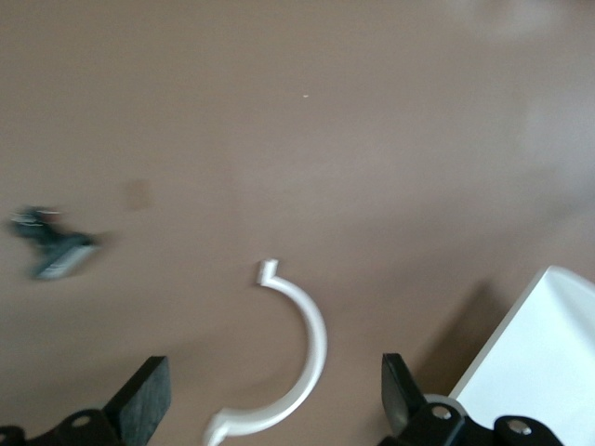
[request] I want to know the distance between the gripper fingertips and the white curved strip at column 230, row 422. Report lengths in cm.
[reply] Approx. 26.2 cm.
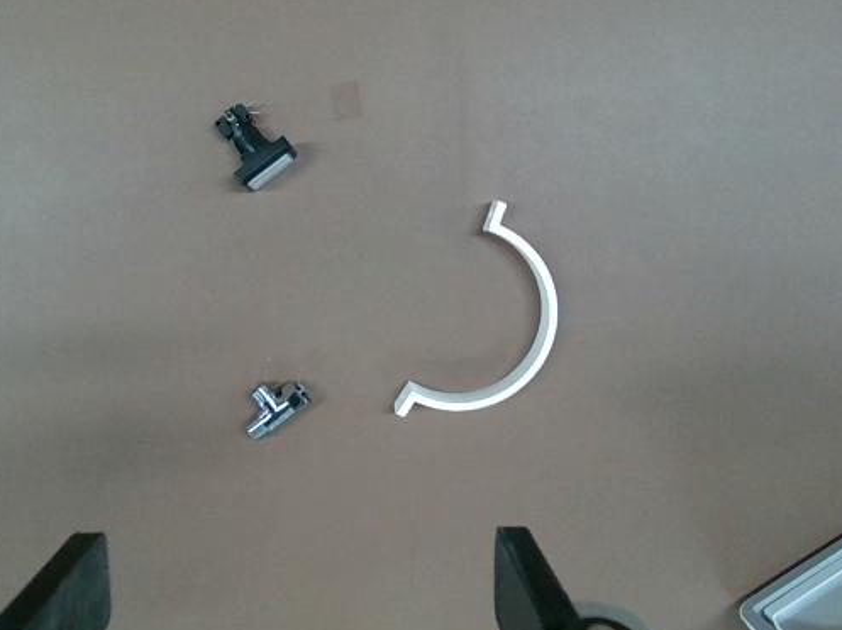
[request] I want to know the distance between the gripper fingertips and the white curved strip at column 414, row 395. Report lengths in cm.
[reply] Approx. 39.6 cm.
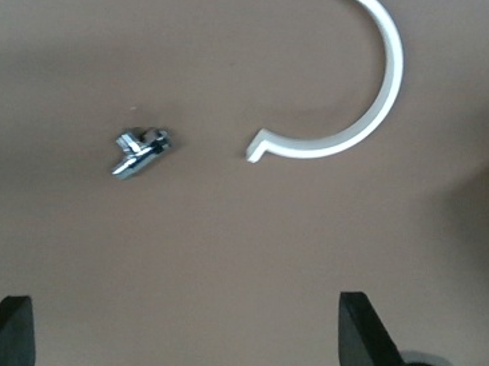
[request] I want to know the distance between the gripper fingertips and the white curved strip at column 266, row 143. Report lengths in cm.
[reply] Approx. 31.8 cm.
